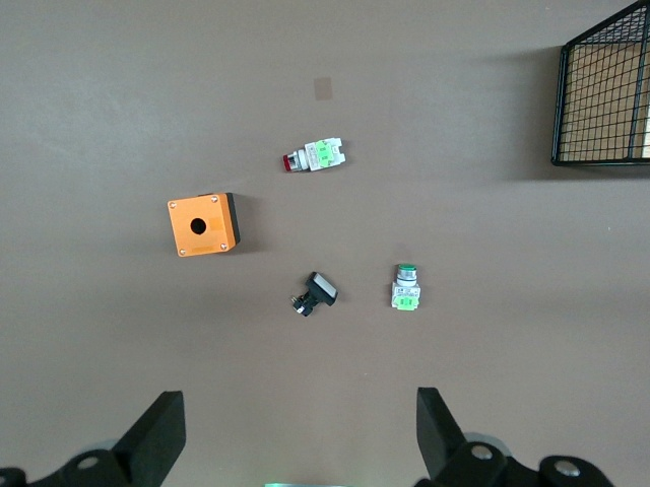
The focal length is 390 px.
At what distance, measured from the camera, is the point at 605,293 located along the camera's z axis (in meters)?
0.585

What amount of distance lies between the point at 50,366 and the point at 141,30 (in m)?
0.545

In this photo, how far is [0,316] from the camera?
2.059 ft

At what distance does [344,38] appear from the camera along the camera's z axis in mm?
527

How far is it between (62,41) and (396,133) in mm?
481

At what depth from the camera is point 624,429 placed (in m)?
0.629

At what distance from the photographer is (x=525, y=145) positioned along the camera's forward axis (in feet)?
1.795

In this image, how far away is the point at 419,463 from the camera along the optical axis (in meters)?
0.656

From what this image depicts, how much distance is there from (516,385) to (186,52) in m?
0.699

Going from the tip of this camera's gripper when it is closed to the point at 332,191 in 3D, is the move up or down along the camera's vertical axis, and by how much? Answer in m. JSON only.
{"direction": "up", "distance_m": 0.144}

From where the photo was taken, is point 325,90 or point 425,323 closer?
point 325,90

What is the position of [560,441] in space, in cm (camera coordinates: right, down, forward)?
(38.0, 31.8, 63.8)

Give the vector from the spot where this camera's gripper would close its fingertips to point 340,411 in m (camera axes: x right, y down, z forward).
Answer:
(0.031, 0.205, 0.477)

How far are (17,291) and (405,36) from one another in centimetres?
70.0

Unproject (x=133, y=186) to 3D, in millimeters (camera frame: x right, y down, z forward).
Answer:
(-287, -91, 578)

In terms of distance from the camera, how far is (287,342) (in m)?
0.620

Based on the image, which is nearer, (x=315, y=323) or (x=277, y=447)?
(x=315, y=323)

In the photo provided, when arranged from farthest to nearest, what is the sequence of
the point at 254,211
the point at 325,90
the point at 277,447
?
the point at 277,447 > the point at 254,211 > the point at 325,90

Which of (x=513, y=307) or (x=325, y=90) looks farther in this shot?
(x=513, y=307)

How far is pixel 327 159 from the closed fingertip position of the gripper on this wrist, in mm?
416

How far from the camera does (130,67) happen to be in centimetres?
54.4

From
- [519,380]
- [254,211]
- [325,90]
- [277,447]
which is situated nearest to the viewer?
[325,90]

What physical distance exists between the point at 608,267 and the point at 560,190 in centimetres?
14.1

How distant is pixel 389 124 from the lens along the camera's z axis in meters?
0.548

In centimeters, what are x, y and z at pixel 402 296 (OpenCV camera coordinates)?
(10.8, 7.1, 57.0)

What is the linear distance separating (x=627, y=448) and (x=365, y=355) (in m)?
0.456

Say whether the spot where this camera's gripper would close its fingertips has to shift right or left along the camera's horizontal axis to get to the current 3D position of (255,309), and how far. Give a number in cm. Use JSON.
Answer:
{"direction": "left", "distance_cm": 10.2}
